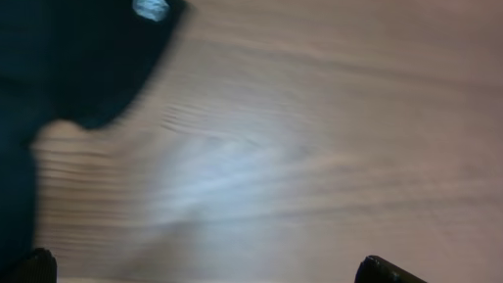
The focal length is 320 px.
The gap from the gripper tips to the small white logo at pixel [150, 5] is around 0.244 m.
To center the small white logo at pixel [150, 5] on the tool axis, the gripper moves 0.050 m to the left and 0.067 m up.
